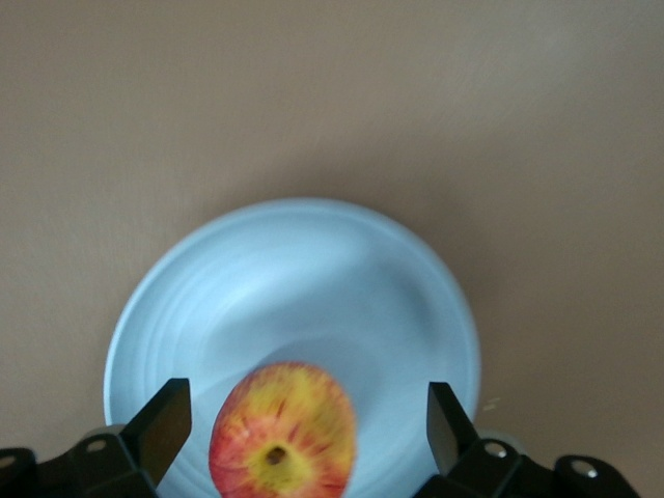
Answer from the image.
Query: camera to the apple at column 281, row 430 distance pls
Measure in centimeters. Write numbers in words.
Result: Eighteen centimetres
Query: I'd like the distance from the camera to the plate at column 289, row 280. Measure in centimeters. Write numbers in words.
Result: Twenty-three centimetres
Query: Could you tell me how far apart the plate at column 289, row 280 and the apple at column 281, row 430 really are? Measure in centimeters. Write numbers in words.
Result: Eight centimetres
Query: Which is the far one, the spot at pixel column 515, row 256 or the spot at pixel column 527, row 477?
Result: The spot at pixel column 515, row 256
Query: What distance separates the spot at pixel column 551, row 430 from the camera? Measure in centimeters. Write numbers in words.
Result: Twenty-seven centimetres
Query: I want to know how far the spot at pixel column 86, row 328 is from the camera. Measure in centimeters. Write numbers in words.
Result: Twenty-two centimetres
Query: What's the z-distance of the spot at pixel column 397, row 20 from the camera? Measure in centimeters. Write numbers in words.
Result: Twenty-four centimetres
